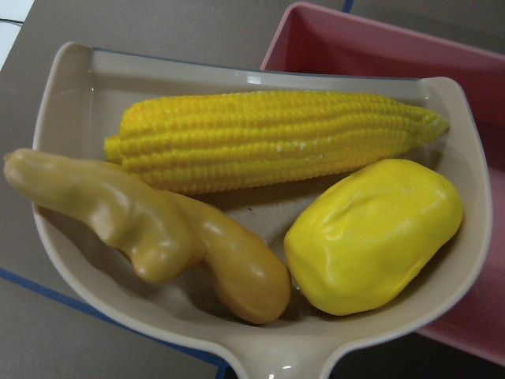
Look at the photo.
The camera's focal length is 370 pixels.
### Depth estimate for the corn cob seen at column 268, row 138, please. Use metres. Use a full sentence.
In camera coordinates, the corn cob seen at column 268, row 138 has a depth of 0.173 m.

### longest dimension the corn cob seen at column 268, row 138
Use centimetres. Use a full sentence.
The overall length of the corn cob seen at column 268, row 138 works out to 18.2 cm.

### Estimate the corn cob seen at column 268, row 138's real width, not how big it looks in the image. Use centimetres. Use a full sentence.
The span of the corn cob seen at column 268, row 138 from edge to edge is 4.5 cm.

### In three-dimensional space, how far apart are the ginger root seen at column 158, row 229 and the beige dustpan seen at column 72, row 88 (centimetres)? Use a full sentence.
The real-world distance between the ginger root seen at column 158, row 229 and the beige dustpan seen at column 72, row 88 is approximately 11.3 cm.

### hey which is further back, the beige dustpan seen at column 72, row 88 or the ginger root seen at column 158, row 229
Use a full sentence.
Of the beige dustpan seen at column 72, row 88 and the ginger root seen at column 158, row 229, the camera is farther from the beige dustpan.

